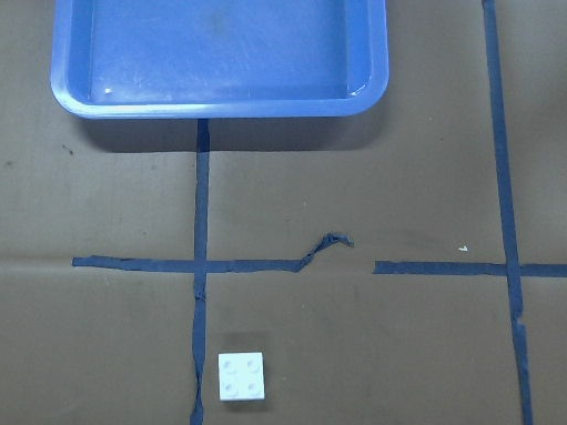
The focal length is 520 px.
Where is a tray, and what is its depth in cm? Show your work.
Location: (129, 58)
Edges: (52, 59), (387, 59)
Apparent span = 387 − 52 = 335 px
True span ≈ 26.2 cm
Depth = focal length × true span ÷ apparent span = 520 × 26.2 ÷ 335 = 40.7 cm
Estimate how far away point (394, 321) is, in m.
0.391
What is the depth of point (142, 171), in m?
0.421
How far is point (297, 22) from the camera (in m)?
0.439
